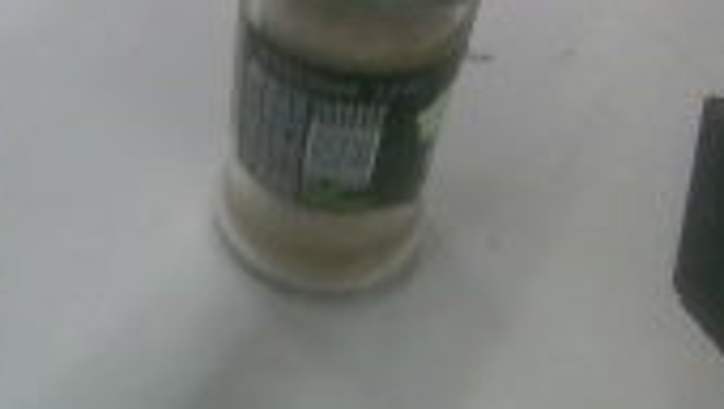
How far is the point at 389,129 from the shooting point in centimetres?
14.9

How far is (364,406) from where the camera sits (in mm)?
170

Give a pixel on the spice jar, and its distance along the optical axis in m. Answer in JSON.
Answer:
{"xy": [359, 44], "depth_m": 0.133}

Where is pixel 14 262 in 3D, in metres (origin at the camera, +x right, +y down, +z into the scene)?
(-0.068, 0.011, 0.175)

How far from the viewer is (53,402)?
15.9 centimetres

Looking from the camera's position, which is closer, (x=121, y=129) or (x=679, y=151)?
(x=121, y=129)

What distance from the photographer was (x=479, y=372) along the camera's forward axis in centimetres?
17.9

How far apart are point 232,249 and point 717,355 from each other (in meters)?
0.094

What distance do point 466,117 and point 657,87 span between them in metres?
0.052

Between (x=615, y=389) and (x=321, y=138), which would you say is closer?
(x=321, y=138)

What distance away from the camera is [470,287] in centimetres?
19.1

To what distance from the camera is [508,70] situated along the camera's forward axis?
9.28 inches

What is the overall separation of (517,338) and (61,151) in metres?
0.101

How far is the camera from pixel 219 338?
173mm

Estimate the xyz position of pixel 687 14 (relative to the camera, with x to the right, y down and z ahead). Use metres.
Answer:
(0.088, -0.052, 0.262)

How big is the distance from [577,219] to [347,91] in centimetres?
8.4

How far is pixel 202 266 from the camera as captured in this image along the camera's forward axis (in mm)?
182
